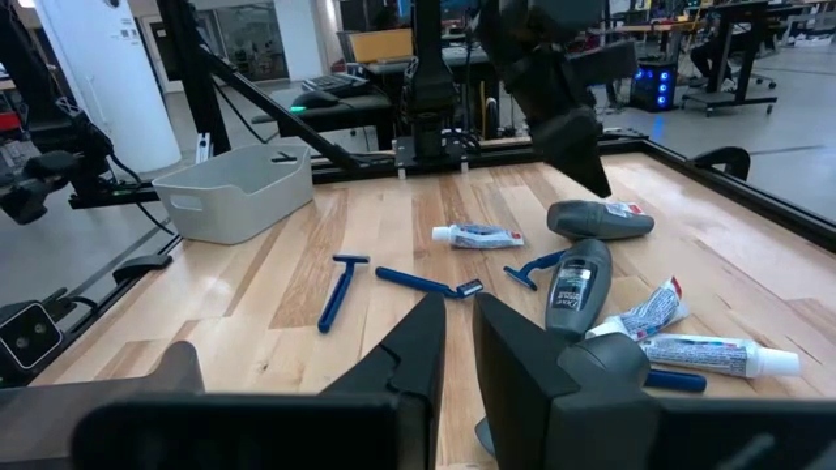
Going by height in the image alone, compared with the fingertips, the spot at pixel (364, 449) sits lower.
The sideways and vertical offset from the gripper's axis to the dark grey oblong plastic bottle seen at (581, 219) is 16 cm to the right and 9 cm down.
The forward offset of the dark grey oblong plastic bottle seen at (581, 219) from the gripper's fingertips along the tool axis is 33 cm.
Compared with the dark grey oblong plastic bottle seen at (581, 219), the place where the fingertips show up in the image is lower.
